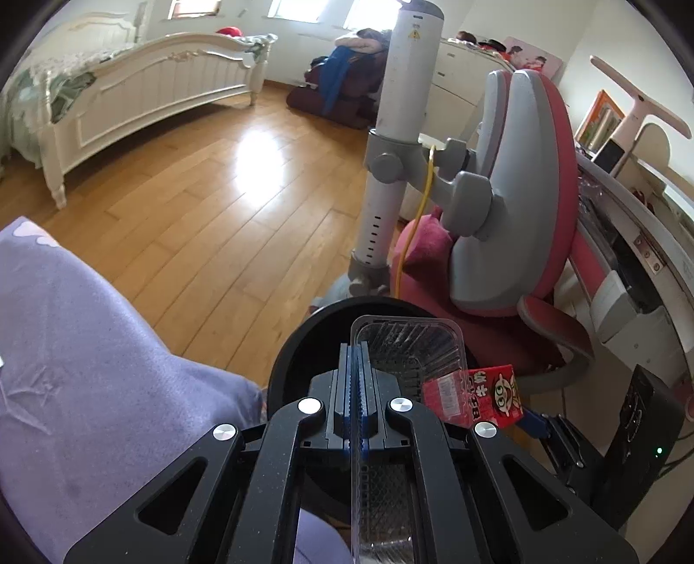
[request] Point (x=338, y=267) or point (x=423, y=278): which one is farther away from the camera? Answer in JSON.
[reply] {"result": "point (x=338, y=267)"}
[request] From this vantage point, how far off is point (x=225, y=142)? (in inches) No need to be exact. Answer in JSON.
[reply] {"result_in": 51}
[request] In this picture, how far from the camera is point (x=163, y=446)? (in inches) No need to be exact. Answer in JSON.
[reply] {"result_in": 3}
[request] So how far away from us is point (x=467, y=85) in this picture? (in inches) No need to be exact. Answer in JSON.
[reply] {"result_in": 50}
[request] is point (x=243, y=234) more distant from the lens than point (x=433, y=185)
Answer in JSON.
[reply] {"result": true}
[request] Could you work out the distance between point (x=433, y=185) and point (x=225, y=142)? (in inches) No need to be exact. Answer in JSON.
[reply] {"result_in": 58}
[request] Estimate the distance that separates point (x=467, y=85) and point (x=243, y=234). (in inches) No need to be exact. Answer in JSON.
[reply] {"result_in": 67}
